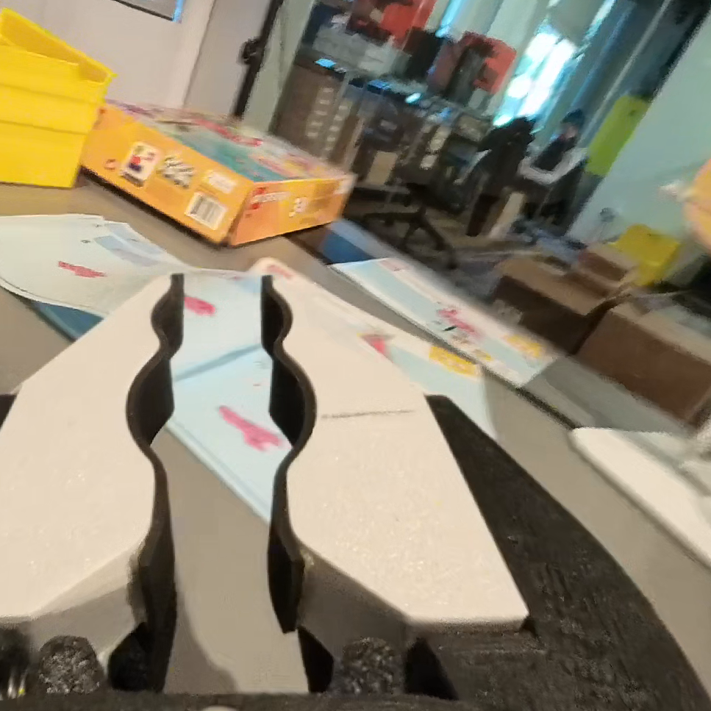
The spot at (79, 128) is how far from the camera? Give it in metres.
0.426 m
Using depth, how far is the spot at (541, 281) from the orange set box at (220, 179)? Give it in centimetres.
275.7 cm
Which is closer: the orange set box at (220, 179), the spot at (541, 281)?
The orange set box at (220, 179)
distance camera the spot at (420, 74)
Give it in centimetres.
419.3 cm
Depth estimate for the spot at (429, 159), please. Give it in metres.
4.811 m
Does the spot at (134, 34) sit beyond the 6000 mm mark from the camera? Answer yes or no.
No
